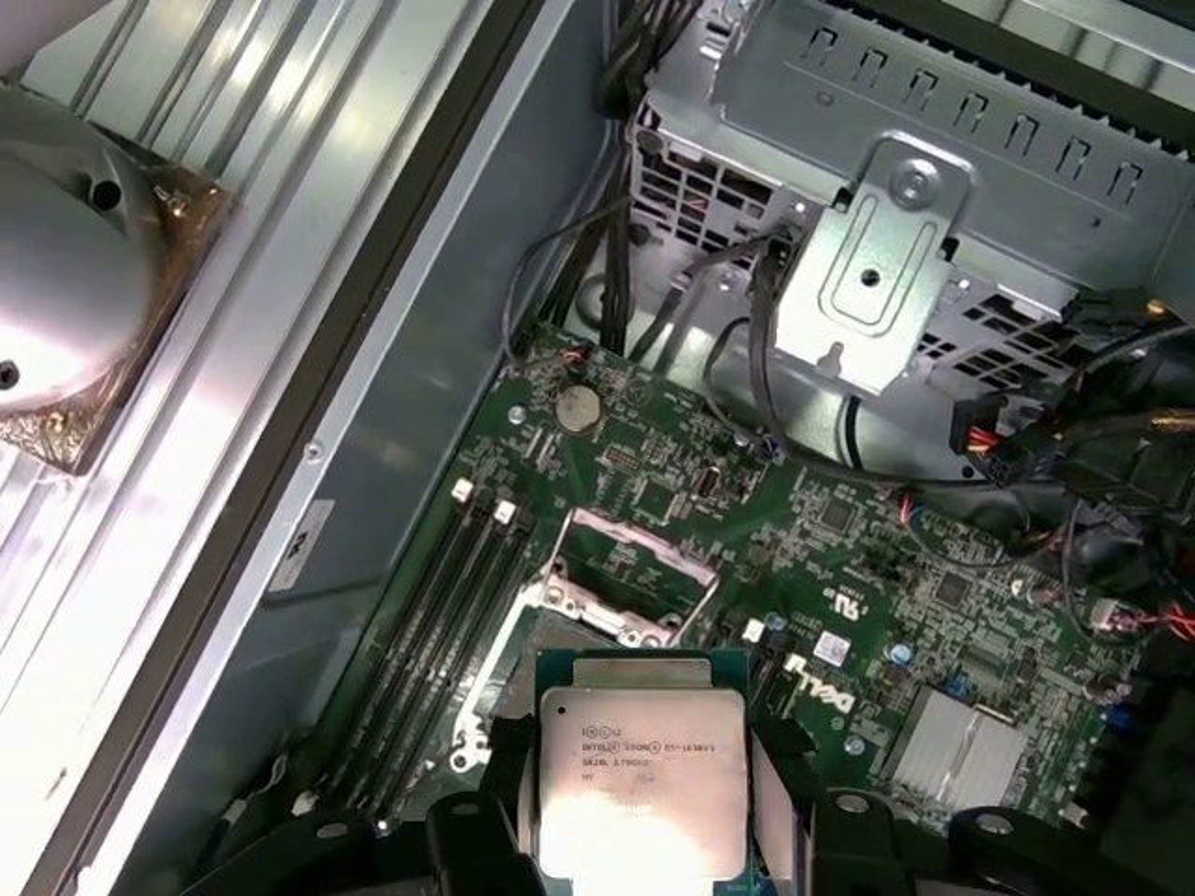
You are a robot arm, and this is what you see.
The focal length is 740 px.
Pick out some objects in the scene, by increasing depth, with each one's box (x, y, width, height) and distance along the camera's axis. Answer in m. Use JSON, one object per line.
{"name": "silver coin cell battery", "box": [538, 687, 211, 196], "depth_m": 0.146}
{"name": "black cable bundle", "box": [1061, 319, 130, 79], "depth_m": 0.235}
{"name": "black cable bundle", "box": [596, 0, 104, 355], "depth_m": 0.245}
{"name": "metal drive bracket", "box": [777, 138, 194, 256], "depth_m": 0.248}
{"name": "silver heatsink", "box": [883, 687, 146, 125], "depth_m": 0.304}
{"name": "black RAM slot", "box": [741, 629, 36, 54], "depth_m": 0.311}
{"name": "gray rounded metal device", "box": [0, 88, 162, 326], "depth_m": 0.312}
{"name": "black RAM slot", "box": [751, 638, 35, 75], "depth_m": 0.315}
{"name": "green motherboard", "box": [306, 329, 822, 498], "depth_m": 0.316}
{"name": "black RAM slot", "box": [372, 532, 155, 286], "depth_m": 0.318}
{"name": "black RAM slot", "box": [321, 506, 161, 289], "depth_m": 0.325}
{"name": "black RAM slot", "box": [347, 517, 150, 291], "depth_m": 0.325}

